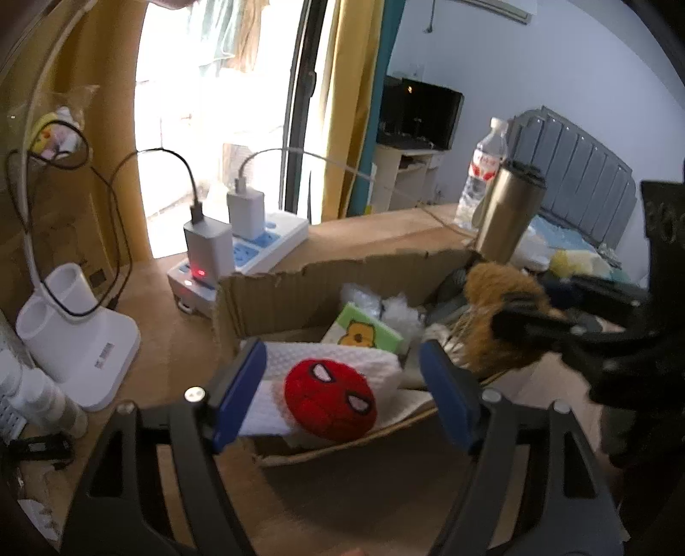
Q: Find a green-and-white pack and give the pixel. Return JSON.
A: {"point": [364, 332]}
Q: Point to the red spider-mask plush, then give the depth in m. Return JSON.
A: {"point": [330, 400], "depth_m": 0.114}
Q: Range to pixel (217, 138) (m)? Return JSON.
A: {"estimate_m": 1.298}
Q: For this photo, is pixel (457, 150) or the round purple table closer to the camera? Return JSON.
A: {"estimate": null}
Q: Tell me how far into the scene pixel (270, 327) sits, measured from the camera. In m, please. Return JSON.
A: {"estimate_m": 0.211}
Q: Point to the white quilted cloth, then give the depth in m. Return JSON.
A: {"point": [382, 365], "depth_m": 0.156}
